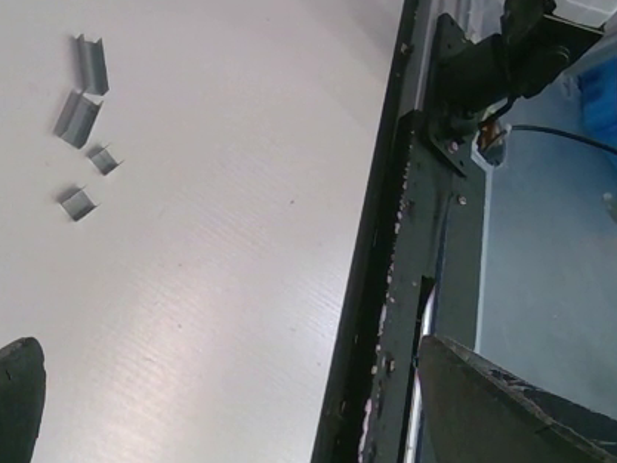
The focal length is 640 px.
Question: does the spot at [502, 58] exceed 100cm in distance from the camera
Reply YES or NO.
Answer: NO

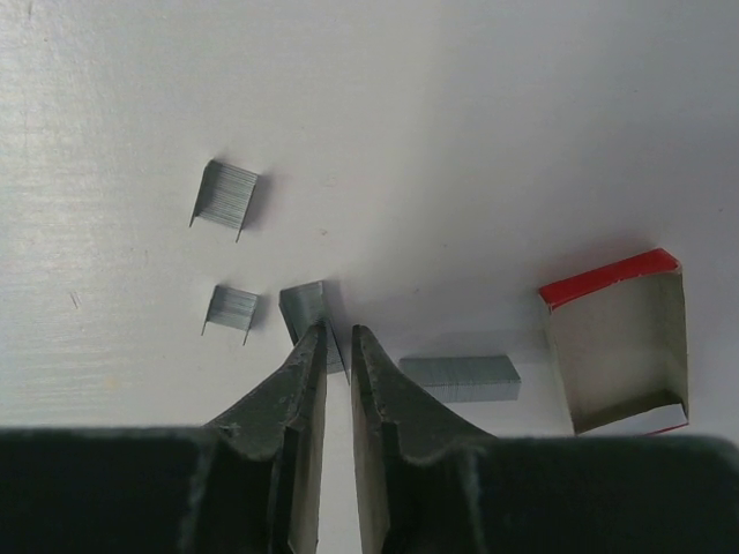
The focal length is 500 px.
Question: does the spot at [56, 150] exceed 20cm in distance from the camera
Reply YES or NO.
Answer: NO

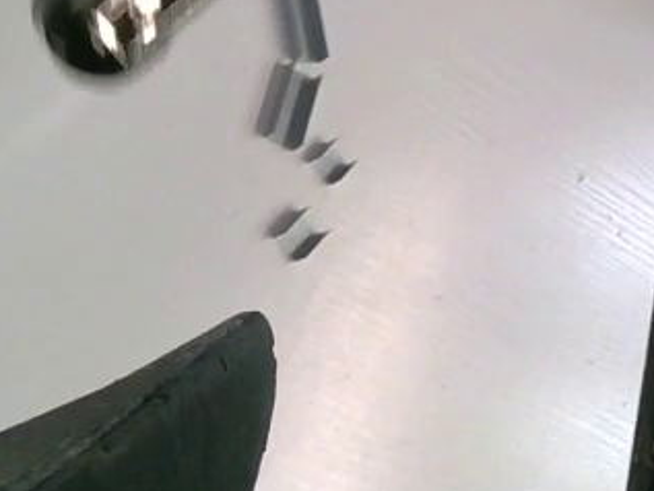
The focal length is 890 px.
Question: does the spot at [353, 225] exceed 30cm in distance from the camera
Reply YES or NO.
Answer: YES

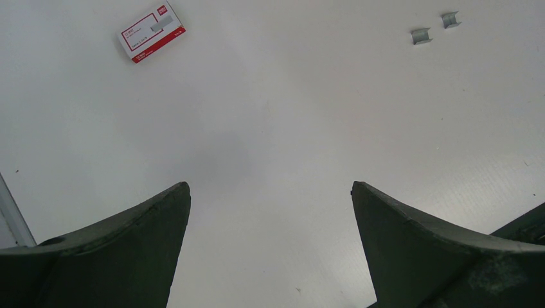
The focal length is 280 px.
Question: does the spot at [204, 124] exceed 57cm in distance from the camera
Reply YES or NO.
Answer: NO

